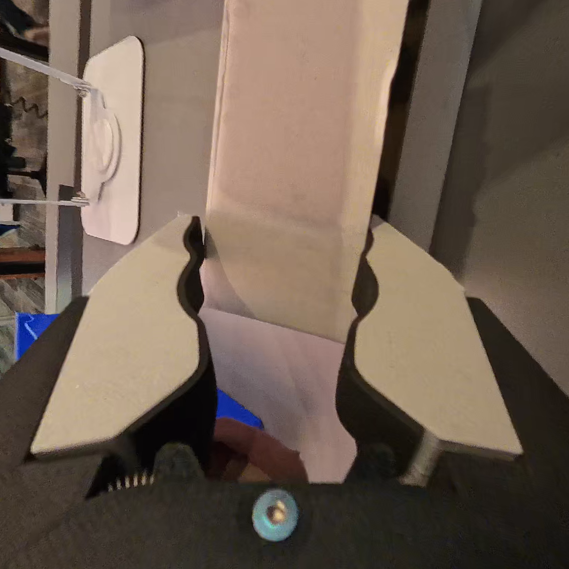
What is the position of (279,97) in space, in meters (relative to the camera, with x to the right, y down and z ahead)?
(-0.001, -0.056, 0.107)

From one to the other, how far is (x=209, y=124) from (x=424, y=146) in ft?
0.69

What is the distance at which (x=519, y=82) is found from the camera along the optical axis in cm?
15.9

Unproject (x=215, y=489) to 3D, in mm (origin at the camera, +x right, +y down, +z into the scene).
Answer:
(-9, 27, 54)

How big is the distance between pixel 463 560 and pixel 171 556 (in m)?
0.04

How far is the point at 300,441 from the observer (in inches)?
10.82

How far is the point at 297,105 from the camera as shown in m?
0.11

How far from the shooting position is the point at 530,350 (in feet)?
0.56

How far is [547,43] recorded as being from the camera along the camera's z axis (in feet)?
0.49

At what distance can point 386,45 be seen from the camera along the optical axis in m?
0.10

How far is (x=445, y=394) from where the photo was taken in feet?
0.23

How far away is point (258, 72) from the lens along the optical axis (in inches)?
4.18

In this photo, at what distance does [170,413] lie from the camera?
0.07 metres

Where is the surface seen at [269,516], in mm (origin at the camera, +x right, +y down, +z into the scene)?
(-2, 31, 55)
